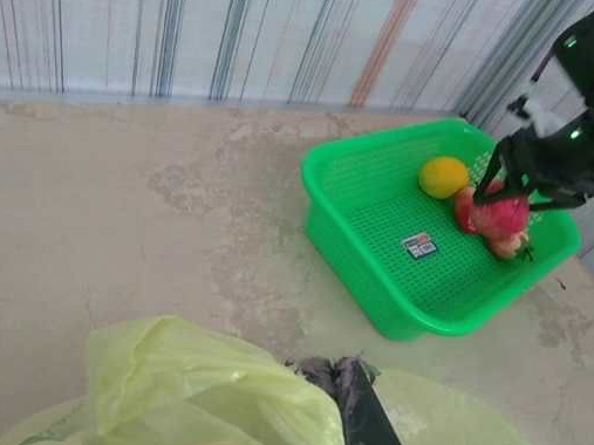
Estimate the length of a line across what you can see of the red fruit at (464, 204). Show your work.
Real size ≈ 6.6 cm
Opposite edges: (463, 189), (466, 232)
Size in pixels = √((466 - 463)² + (232 - 189)²) = 43 px
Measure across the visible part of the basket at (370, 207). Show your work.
Real size ≈ 26.8 cm
Opposite edges: (368, 135), (502, 308)
Size in pixels = √((502 - 368)² + (308 - 135)²) = 219 px
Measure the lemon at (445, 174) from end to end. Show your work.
Real size ≈ 7.5 cm
Opposite edges: (422, 189), (463, 164)
Size in pixels = √((463 - 422)² + (189 - 164)²) = 48 px
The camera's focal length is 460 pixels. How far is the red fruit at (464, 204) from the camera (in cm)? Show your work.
Distance = focal length · real size / size in pixels = 460 · 6.6 / 43 = 70.6 cm
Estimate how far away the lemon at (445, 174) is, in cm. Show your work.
Distance = focal length · real size / size in pixels = 460 · 7.5 / 48 = 71.9 cm
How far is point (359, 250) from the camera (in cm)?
45.9
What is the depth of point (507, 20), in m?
0.841
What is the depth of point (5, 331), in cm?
37.4
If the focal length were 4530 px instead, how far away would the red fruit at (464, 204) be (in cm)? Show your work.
Distance = focal length · real size / size in pixels = 4530 · 6.6 / 43 = 695.3 cm
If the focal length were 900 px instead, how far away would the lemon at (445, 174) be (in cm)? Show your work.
Distance = focal length · real size / size in pixels = 900 · 7.5 / 48 = 140.6 cm
